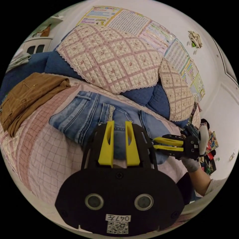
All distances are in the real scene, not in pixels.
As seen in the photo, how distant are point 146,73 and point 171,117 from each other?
735 mm

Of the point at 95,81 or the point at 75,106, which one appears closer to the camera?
the point at 75,106

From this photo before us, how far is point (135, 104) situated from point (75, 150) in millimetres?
690

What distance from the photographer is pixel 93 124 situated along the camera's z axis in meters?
0.25

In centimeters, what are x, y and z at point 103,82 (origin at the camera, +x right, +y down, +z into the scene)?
(-14.5, -33.4, 54.0)

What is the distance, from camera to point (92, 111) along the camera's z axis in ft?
0.97

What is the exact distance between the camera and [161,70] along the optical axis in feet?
2.07

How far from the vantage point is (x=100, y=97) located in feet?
1.33

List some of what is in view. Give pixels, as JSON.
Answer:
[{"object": "blue armrest", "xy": [22, 67]}, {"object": "pink checked cover", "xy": [42, 154]}]

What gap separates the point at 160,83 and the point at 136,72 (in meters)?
0.40

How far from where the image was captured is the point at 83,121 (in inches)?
9.36

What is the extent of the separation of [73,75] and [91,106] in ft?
1.56

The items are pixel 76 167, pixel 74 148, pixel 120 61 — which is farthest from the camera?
pixel 120 61

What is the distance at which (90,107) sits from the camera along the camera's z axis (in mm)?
310

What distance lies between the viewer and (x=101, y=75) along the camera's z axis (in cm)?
50.1

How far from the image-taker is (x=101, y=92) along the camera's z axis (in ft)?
1.76

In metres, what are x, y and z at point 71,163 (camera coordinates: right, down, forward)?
(-0.138, 0.118, 0.147)

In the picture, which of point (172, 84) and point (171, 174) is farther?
point (172, 84)
